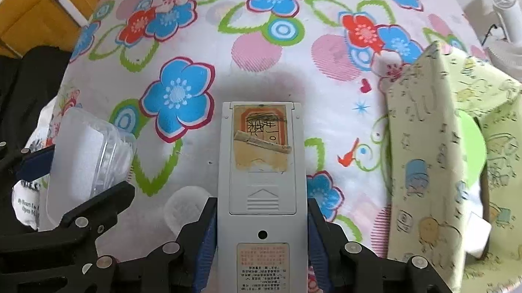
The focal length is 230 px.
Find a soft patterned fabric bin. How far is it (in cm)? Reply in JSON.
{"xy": [447, 81], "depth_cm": 11.0}
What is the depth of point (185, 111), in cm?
21.6
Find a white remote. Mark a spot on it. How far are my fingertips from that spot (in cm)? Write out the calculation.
Where the fingertips would meet: at (263, 209), depth: about 12.9 cm
White remote: at (262, 178), depth: about 11.0 cm
Ahead = object depth - fingertip depth = 11.0 - 12.9 = -1.9 cm
Right of the fingertips: about -0.1 cm
Down from the fingertips: about -2.1 cm
Distance = sqrt(ahead^2 + right^2 + down^2) = sqrt((-1.9)^2 + (-0.1)^2 + (-2.1)^2) = 2.8 cm
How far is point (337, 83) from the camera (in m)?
0.218
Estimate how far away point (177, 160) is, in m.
0.204
